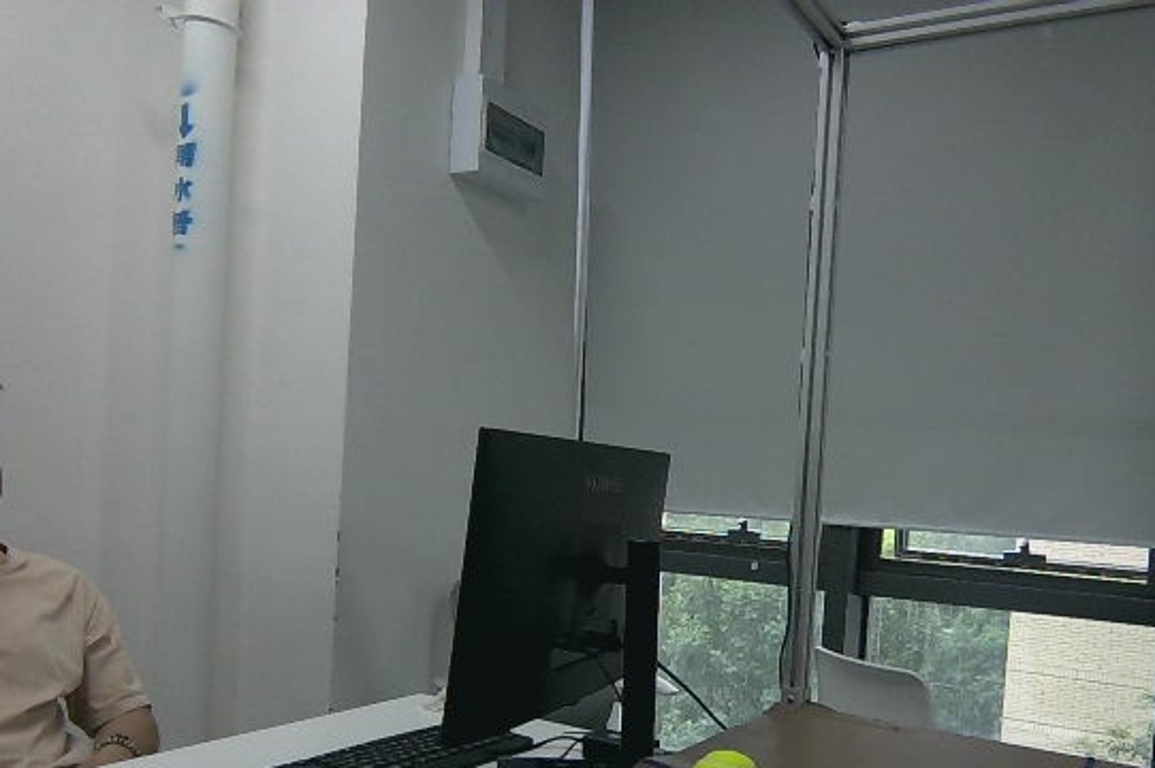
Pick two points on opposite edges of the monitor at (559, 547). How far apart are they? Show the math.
Physical span ≈ 31.0 cm
Endpoints: (549, 711), (567, 441)
Apparent span = sqrt((567 - 549)^2 + (711 - 441)^2) = 271 px
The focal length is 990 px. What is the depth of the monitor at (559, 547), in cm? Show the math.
Distance from the camera = focal length * physical span / apparent span = 990 * 31.0 / 271 = 113.2 cm
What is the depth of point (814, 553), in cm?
137.3
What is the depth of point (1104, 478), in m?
2.357
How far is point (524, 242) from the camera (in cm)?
276.7
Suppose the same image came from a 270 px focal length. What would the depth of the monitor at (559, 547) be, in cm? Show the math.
Distance from the camera = focal length * physical span / apparent span = 270 * 31.0 / 271 = 30.9 cm
